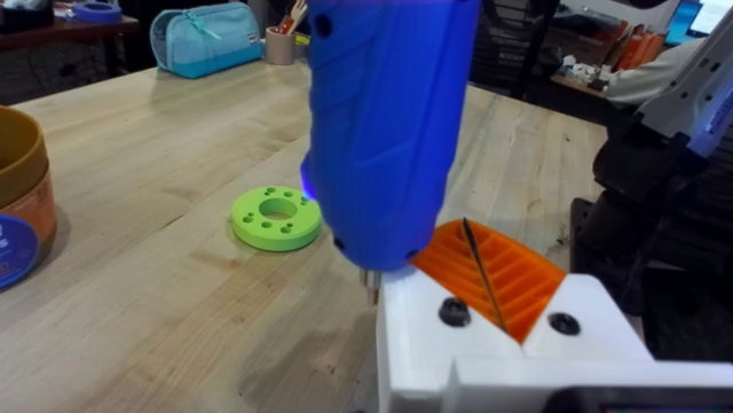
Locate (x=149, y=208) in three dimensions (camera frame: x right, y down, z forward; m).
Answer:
(-0.214, -0.003, 0.417)

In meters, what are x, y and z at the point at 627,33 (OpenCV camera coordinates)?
(1.263, -0.845, 1.994)

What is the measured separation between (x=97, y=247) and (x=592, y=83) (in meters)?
2.03

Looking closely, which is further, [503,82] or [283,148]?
[503,82]

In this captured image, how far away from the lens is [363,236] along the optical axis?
11.2cm

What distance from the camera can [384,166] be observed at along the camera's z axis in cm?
10.2

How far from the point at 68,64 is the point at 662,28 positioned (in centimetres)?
320.6

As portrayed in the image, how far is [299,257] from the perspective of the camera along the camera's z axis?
1.303 feet

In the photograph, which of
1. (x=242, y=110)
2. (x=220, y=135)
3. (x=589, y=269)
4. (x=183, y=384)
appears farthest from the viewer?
(x=242, y=110)

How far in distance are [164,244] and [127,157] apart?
16.6 cm

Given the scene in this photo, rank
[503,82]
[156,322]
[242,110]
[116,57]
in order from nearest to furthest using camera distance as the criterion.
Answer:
[156,322] < [242,110] < [503,82] < [116,57]

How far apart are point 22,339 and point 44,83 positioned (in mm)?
2714

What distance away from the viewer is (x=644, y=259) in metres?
0.43

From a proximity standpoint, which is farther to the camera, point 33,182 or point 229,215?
point 229,215

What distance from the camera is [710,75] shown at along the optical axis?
1.186ft

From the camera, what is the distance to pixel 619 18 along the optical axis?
6.692ft

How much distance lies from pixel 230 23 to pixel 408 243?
2.505 feet

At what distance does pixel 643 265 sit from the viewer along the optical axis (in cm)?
43.4

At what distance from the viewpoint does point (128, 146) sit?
502 millimetres

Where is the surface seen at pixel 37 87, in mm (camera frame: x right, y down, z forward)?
(-1807, -681, 2310)

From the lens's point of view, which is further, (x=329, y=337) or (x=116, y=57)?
(x=116, y=57)

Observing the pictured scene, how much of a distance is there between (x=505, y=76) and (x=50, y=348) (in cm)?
187.3

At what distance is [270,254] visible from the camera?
395 mm
